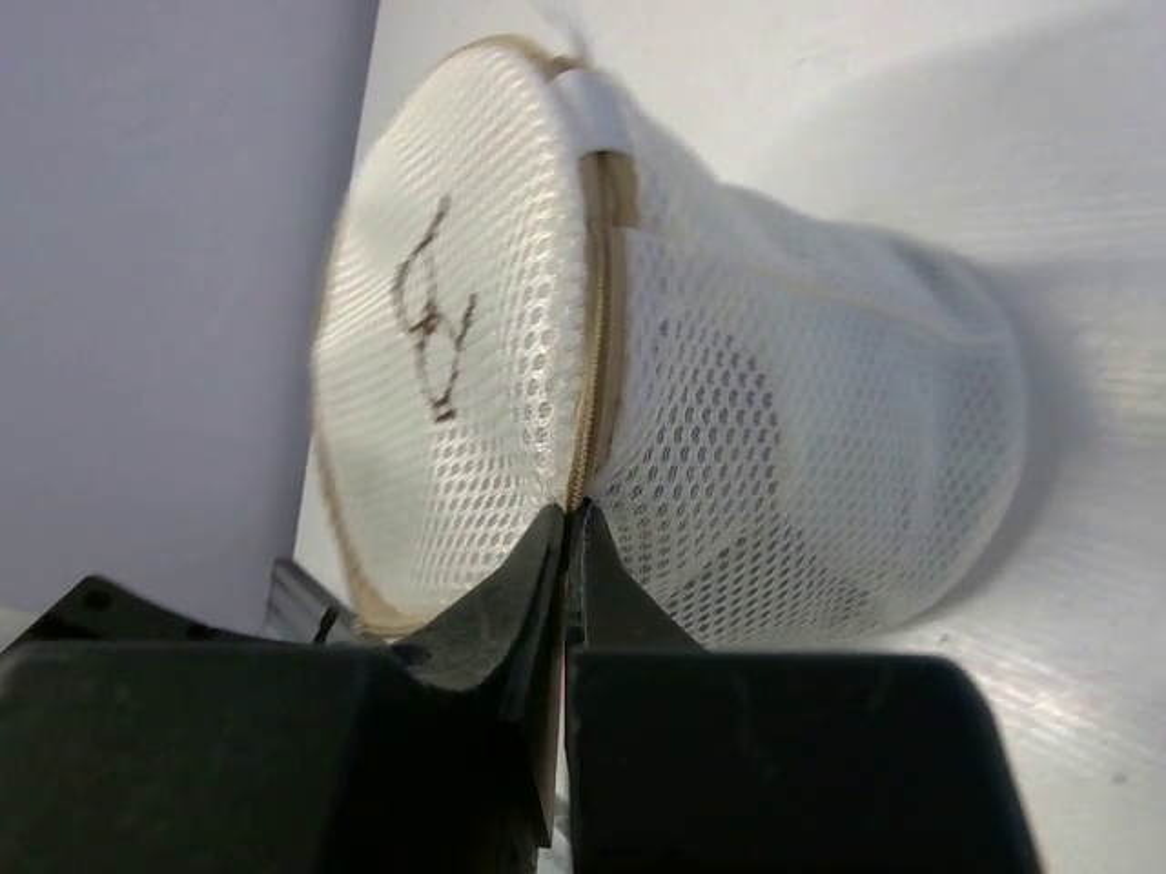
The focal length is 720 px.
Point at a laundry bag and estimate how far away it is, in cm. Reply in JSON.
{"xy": [766, 421], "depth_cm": 16.3}
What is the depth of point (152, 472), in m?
0.68
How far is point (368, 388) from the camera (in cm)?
21.3
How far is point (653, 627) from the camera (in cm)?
8.5
